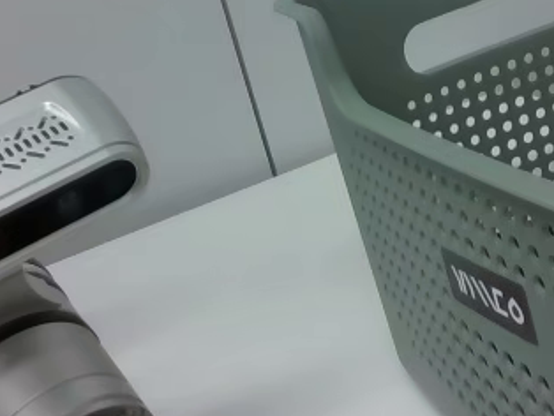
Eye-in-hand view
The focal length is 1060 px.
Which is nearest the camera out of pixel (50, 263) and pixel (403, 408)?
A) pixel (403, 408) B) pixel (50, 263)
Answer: A
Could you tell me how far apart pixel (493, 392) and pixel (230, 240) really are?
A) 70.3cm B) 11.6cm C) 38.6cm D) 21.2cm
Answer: C
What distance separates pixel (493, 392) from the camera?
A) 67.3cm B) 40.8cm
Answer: B
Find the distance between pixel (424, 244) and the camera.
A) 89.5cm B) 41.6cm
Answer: B
